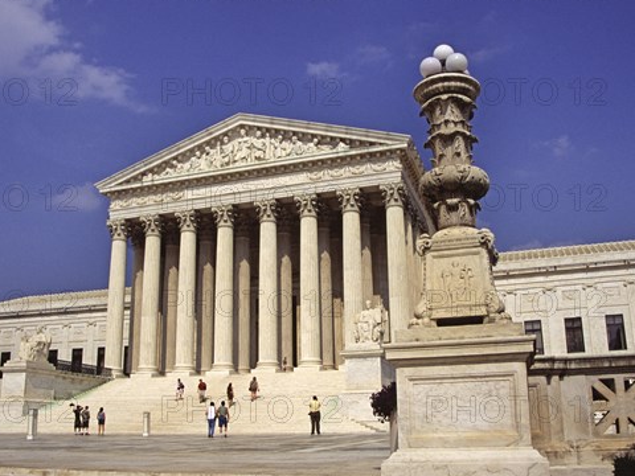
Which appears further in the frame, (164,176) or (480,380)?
(164,176)

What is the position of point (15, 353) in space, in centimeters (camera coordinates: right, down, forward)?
(-2879, 1103, 6964)

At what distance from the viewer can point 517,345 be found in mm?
6944

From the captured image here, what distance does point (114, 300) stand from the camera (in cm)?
4718

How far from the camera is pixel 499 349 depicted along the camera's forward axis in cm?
698

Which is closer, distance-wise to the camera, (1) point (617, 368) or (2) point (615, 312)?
(1) point (617, 368)

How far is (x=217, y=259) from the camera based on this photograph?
44757mm

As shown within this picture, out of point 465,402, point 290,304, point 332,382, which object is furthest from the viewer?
point 290,304

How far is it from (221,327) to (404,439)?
37.5 m

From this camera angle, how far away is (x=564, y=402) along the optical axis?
786 cm

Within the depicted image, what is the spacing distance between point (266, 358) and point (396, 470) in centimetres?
3527

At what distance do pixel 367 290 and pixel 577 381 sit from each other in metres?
35.9

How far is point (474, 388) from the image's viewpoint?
7065 mm

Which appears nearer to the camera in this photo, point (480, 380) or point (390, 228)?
point (480, 380)

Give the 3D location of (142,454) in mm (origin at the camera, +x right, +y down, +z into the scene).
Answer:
(-3573, 4408, 14999)

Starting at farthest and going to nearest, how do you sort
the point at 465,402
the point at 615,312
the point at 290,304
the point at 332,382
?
the point at 615,312
the point at 290,304
the point at 332,382
the point at 465,402

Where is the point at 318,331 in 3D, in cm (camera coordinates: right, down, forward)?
(3, 524, 4168)

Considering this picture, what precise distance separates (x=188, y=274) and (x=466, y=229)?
126 feet

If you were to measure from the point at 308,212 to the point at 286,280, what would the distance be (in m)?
5.00

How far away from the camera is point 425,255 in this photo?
795 centimetres

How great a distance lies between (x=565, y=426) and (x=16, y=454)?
11.8 meters

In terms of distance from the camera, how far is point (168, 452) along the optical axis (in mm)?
15788

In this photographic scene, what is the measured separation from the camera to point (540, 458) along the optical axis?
21.9ft
